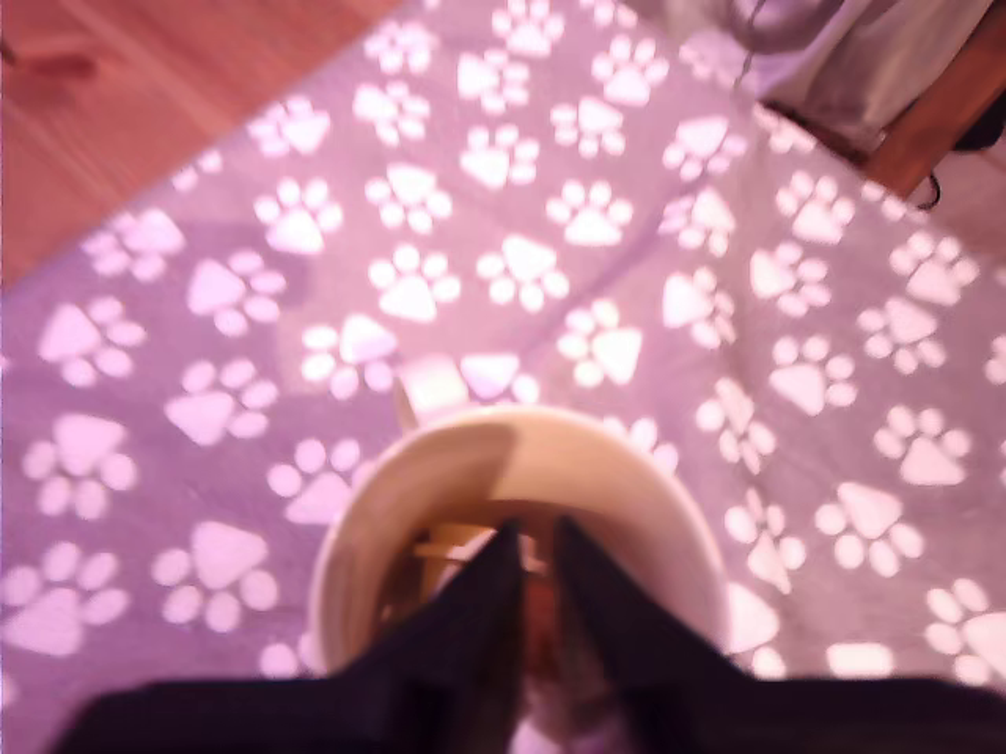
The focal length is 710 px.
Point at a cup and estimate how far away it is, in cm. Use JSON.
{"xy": [469, 464], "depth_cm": 16.9}
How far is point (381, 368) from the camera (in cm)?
24.4
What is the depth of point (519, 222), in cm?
27.8
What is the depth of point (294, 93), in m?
0.295
